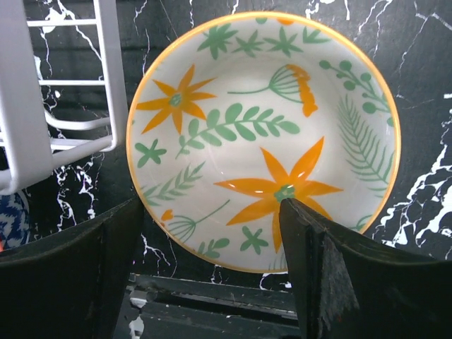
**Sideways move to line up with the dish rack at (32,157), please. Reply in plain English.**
Compared with the fingertips, the dish rack at (32,157) sits off to the side by 5.0 cm left.

